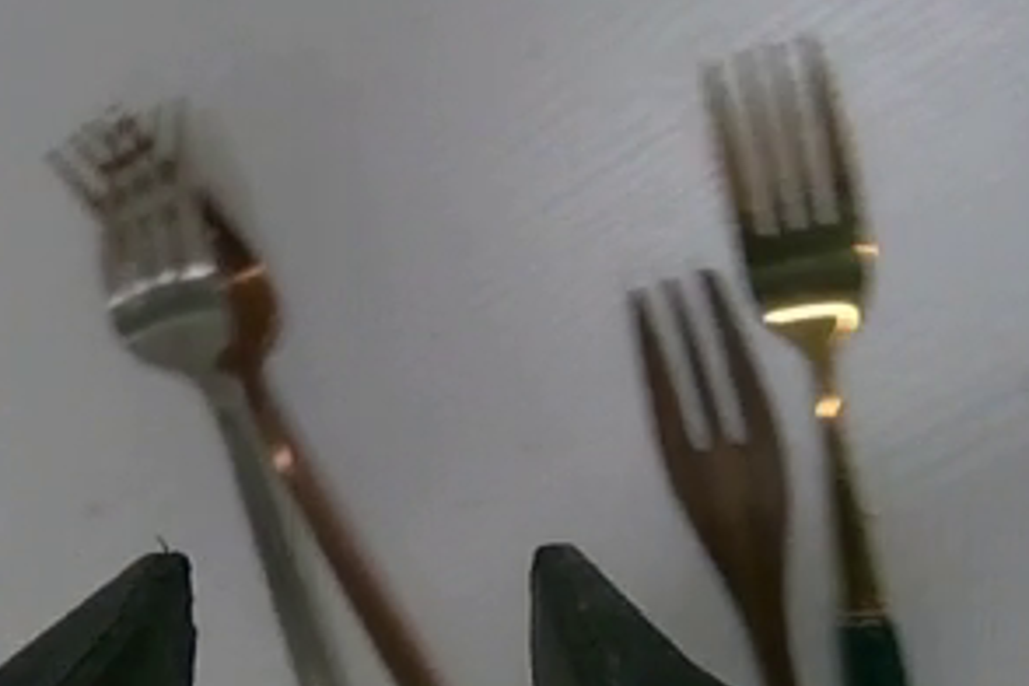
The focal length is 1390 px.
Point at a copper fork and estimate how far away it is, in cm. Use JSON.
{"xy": [733, 491], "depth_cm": 26.9}
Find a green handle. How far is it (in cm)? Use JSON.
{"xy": [866, 642], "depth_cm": 26.4}
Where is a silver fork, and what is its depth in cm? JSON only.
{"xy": [166, 292], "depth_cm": 29.1}
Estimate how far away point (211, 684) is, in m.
0.315
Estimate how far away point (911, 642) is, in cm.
26.2
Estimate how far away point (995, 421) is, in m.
0.253
